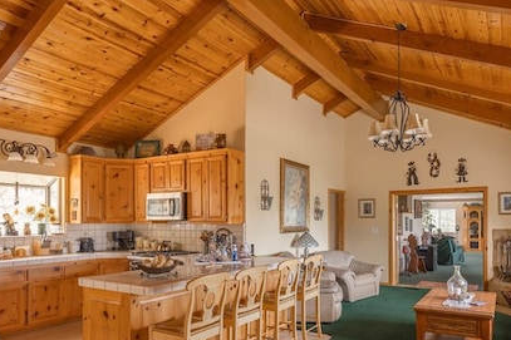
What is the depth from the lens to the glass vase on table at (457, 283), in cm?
428.1
